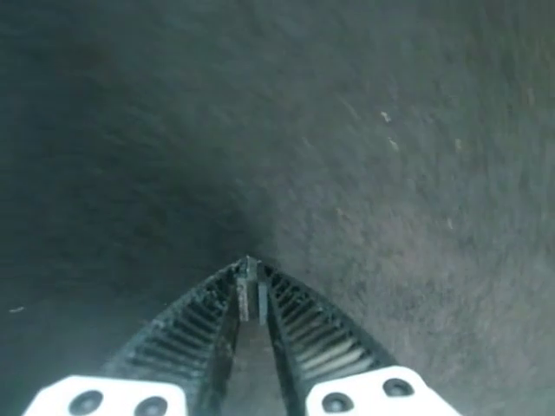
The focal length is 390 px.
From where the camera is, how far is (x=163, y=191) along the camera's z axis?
5.02 inches

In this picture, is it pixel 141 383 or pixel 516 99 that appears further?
pixel 516 99

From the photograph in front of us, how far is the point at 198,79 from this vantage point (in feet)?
0.410

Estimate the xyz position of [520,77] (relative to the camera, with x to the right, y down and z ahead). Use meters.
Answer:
(0.080, -0.045, 0.134)

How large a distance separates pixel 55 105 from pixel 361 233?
0.107m

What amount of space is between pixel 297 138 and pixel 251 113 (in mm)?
17

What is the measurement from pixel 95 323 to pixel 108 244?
0.027 metres

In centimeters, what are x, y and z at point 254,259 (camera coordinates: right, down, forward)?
(-1.1, 1.7, 13.3)

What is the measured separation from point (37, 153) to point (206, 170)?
0.172ft

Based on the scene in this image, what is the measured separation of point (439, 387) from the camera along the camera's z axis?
14.5cm

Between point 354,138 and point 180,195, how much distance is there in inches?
2.38

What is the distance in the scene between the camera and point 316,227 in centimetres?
13.3

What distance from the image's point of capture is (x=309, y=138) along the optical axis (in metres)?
0.130

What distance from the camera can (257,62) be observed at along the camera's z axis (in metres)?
0.126

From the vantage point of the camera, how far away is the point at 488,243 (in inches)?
5.48

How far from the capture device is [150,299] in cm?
13.1

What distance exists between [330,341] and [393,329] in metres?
0.057

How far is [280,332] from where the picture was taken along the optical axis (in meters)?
0.096

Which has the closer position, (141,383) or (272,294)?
(141,383)

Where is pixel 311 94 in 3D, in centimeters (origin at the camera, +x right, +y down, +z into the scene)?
(0.9, -3.7, 12.9)
